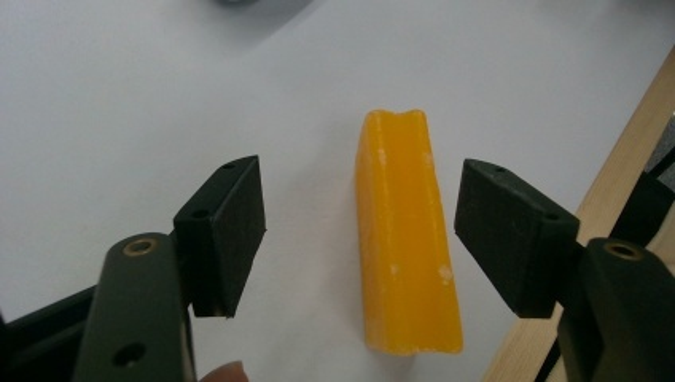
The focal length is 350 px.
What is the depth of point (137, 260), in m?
0.07
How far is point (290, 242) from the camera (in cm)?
20.4
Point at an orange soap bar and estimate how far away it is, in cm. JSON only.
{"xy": [411, 307], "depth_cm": 12.9}
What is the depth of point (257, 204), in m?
0.10
